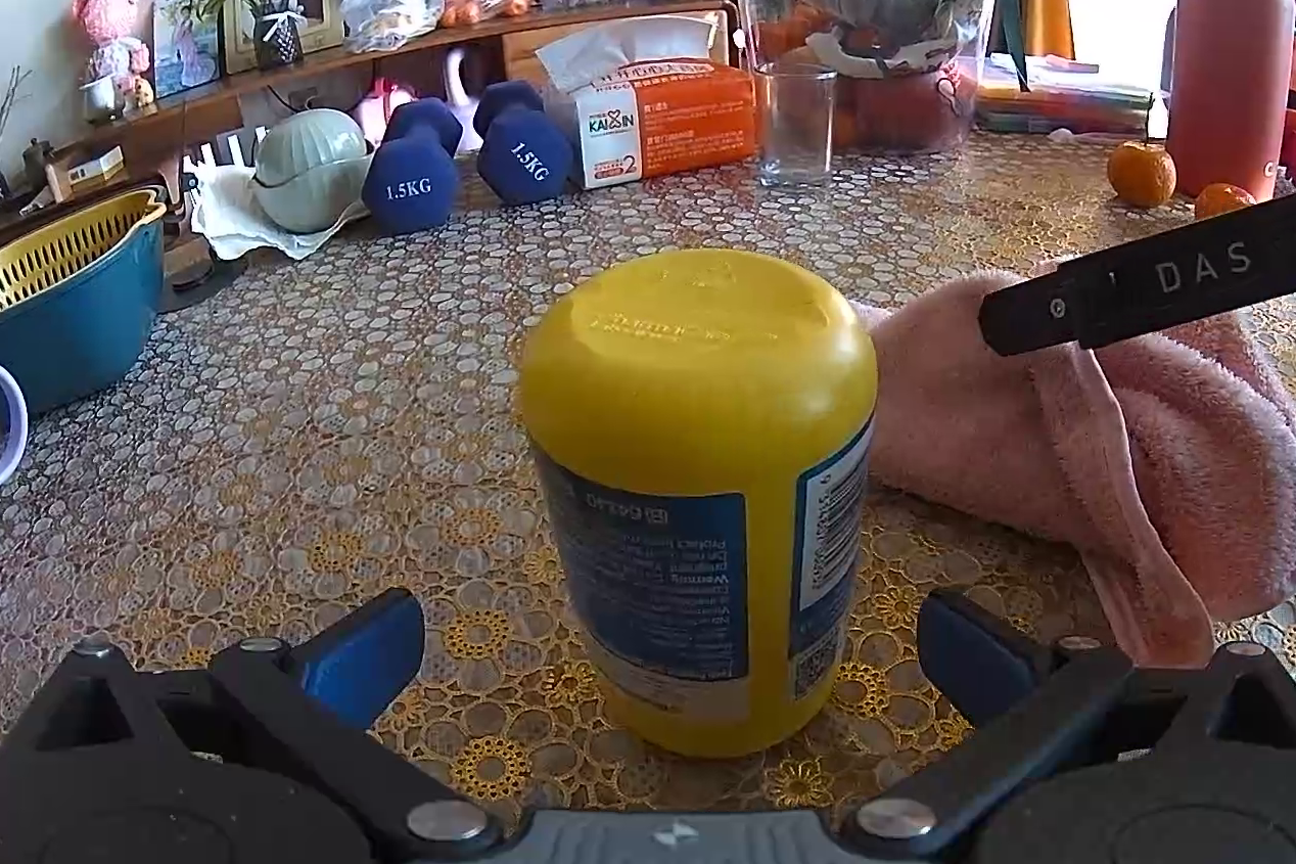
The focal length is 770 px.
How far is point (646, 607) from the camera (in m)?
0.132
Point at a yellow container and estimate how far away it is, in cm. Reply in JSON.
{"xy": [697, 487], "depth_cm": 11.4}
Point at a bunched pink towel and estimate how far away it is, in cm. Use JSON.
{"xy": [1162, 446], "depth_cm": 18.2}
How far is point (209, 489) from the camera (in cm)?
27.2
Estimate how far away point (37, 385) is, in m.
0.304
